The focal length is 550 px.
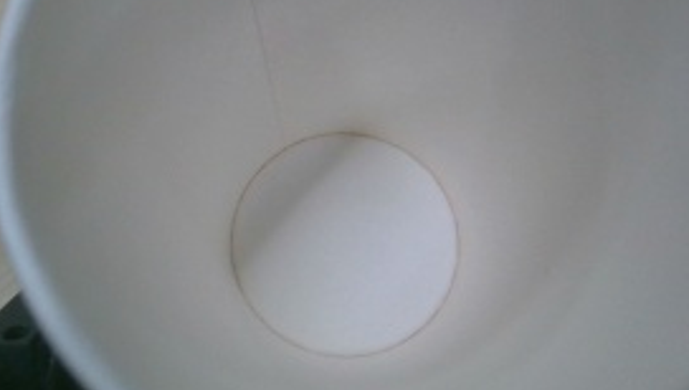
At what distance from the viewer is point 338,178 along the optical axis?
14.3 cm

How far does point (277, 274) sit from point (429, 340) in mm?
39

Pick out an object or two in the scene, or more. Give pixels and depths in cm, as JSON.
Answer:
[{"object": "cup", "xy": [345, 244], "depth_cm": 14.0}]

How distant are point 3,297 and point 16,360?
0.083 meters

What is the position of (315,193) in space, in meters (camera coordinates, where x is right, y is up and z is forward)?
(-0.008, 0.000, 0.142)

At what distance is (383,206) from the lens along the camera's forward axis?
0.470ft

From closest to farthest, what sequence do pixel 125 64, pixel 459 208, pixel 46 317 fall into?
pixel 46 317 → pixel 125 64 → pixel 459 208

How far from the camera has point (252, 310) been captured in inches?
5.09

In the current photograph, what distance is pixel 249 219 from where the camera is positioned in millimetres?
135

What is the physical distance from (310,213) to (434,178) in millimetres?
33

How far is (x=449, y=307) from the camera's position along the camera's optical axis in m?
0.123

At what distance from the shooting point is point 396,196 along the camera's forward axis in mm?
144

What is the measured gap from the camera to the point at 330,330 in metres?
0.130

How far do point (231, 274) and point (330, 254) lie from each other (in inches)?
1.04

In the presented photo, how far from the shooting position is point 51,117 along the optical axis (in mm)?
60

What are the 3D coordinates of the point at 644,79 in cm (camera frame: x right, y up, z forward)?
(3.5, 1.3, 6.8)

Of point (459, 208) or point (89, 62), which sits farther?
point (459, 208)

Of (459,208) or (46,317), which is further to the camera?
(459,208)
